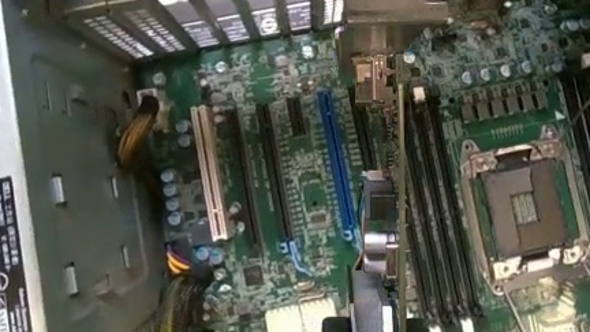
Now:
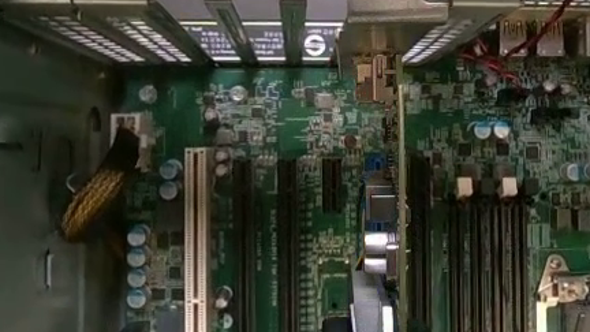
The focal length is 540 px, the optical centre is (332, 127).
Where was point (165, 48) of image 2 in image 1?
[166, 37]
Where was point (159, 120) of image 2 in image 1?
[169, 95]
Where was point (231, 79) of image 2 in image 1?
[215, 58]
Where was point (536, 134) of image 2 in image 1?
[437, 58]
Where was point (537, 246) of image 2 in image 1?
[454, 136]
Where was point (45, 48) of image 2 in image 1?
[91, 46]
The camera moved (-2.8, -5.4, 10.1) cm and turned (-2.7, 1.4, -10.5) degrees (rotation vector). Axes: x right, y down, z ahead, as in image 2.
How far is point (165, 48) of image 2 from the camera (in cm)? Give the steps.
Match in image 1: (166, 37)
Lens distortion: small
Without the rotation = (166, 37) rotated by (2.7, -1.4, 10.5) degrees = (172, -21)
Parallax in y = -21 - 48 = -69 px
Pixels from centre = -21 - 127 = -148 px
Depth = (focal length * move down - pixels from centre * move ahead) / parallax = (540 * (-5.4) - (-148) * 10.1) / (-69) = (-2916 - (-1494.8)) / (-69) = -1421.2 / (-69) = 20.6 cm
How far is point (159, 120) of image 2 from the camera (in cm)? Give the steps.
Match in image 1: (169, 95)
Lens distortion: small
Without the rotation = (169, 95) rotated by (2.7, -1.4, 10.5) degrees = (165, 38)
Parallax in y = 38 - 120 = -82 px
Pixels from centre = 38 - 127 = -89 px
Depth = (focal length * move down - pixels from centre * move ahead) / parallax = (540 * (-5.4) - (-89) * 10.1) / (-82) = (-2916 - (-898.9)) / (-82) = -2017.1 / (-82) = 24.6 cm
